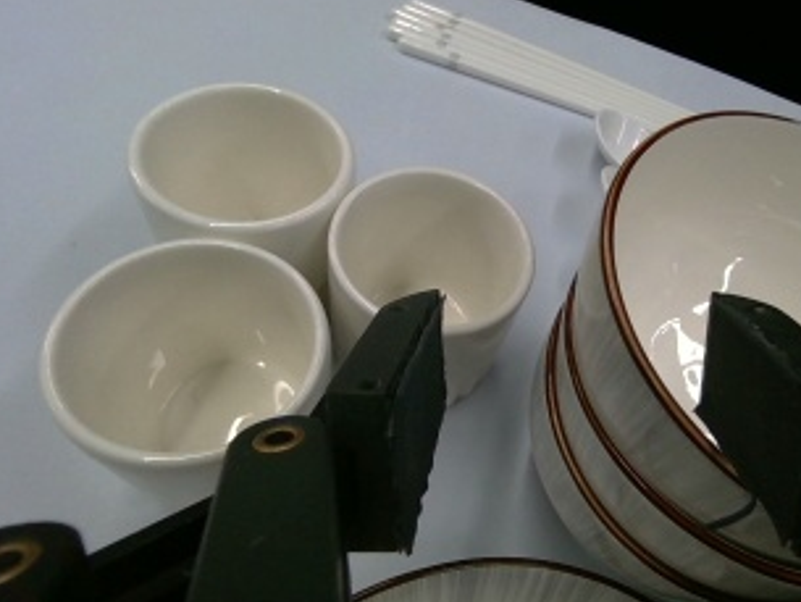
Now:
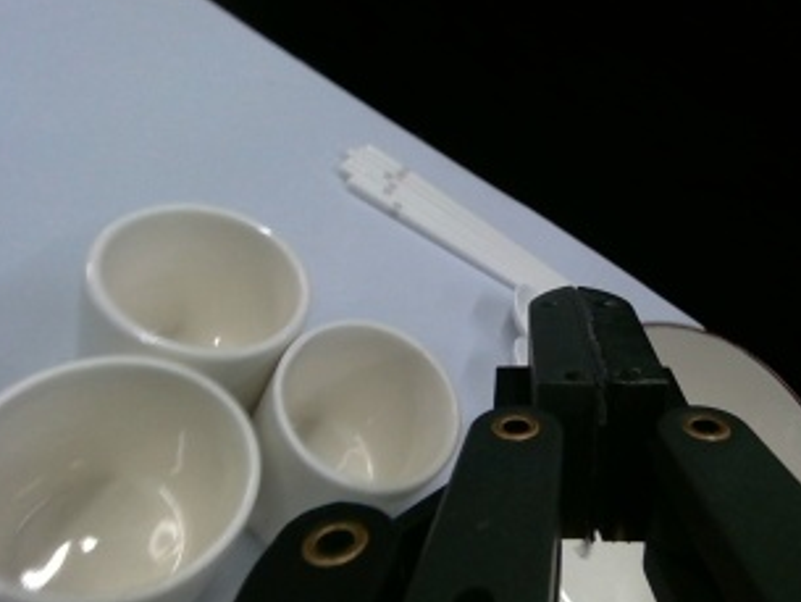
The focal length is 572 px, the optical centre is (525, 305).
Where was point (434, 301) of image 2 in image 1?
[511, 148]
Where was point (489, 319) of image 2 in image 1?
[576, 156]
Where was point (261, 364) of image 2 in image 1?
[317, 226]
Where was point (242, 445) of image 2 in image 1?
[306, 305]
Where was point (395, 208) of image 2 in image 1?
[453, 60]
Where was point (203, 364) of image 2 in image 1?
[253, 235]
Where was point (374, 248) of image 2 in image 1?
[438, 106]
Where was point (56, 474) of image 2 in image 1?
[173, 361]
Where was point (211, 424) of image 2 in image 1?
[277, 291]
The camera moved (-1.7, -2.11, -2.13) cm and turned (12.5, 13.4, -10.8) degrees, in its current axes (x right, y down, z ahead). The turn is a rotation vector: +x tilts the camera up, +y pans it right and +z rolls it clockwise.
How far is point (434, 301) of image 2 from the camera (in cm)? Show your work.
Same point in image 1: (511, 148)
Lens distortion: small
Without the rotation = (511, 148) rotated by (-12.5, -13.4, 10.8) degrees = (395, 261)
Shift in y = 261 − 301 = -40 px
Pixels from centre = 261 − 305 = -44 px
Depth = (focal length × move down − pixels from centre × move ahead) ÷ shift = (572 × (-2.11) − (-44) × (-2.13)) ÷ (-40) = (-1206.92 − 93.72) ÷ (-40) = -1300.64 ÷ (-40) = 32.5 cm
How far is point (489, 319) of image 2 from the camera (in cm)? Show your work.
Same point in image 1: (576, 156)
Lens distortion: small
Without the rotation = (576, 156) rotated by (-12.5, -13.4, 10.8) degrees = (457, 283)
Shift in y = 283 − 319 = -36 px
Pixels from centre = 283 − 305 = -22 px
Depth = (focal length × move down − pixels from centre × move ahead) ÷ shift = (572 × (-2.11) − (-22) × (-2.13)) ÷ (-36) = (-1206.92 − 46.86) ÷ (-36) = -1253.78 ÷ (-36) = 34.8 cm
